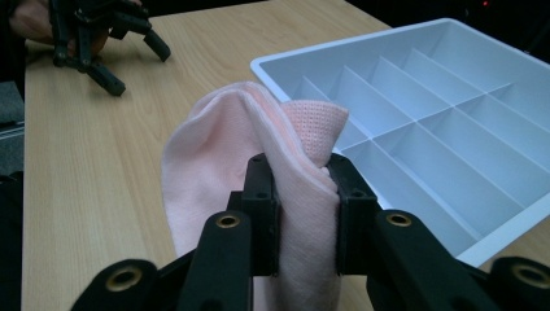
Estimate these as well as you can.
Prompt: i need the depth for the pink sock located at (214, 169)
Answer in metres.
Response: 0.108 metres.

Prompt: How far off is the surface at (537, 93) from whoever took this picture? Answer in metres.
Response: 0.322 metres.

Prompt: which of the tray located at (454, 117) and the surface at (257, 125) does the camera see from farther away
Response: The tray located at (454, 117).

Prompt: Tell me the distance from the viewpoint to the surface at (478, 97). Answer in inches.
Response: 12.4 inches.

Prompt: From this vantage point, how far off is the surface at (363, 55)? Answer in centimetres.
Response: 34.2 centimetres.

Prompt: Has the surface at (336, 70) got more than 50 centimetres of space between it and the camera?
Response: No.

